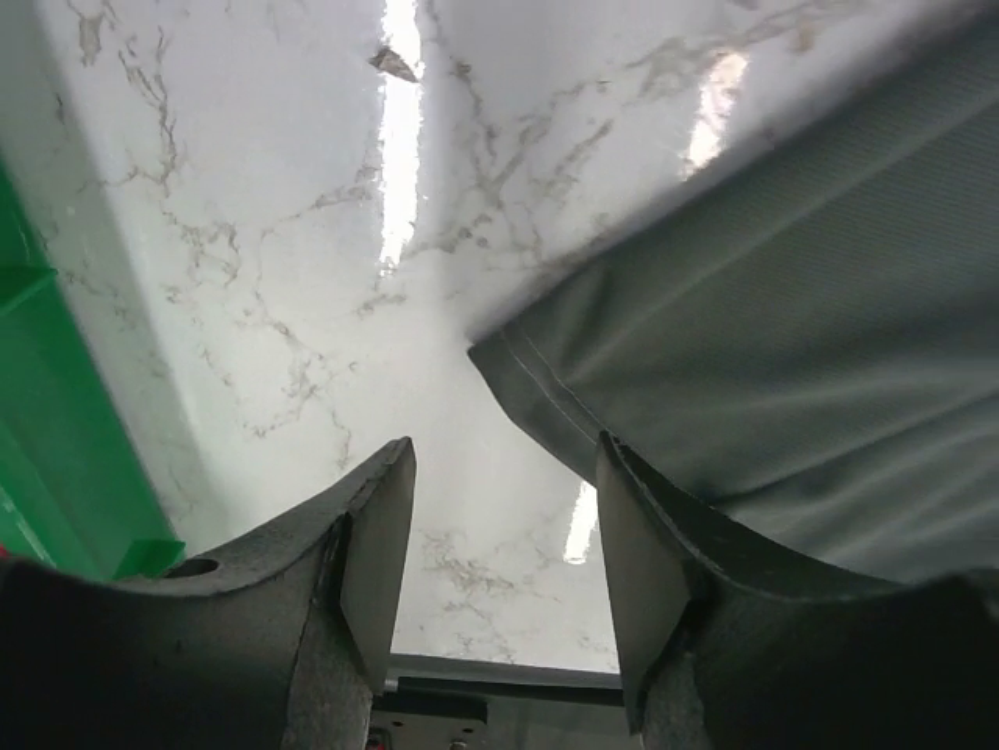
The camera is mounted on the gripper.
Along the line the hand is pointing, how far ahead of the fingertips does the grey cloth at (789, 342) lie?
5cm.
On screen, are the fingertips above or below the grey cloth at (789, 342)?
Below.
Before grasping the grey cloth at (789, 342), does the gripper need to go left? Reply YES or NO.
NO.
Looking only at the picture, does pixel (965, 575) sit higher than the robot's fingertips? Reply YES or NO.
NO.
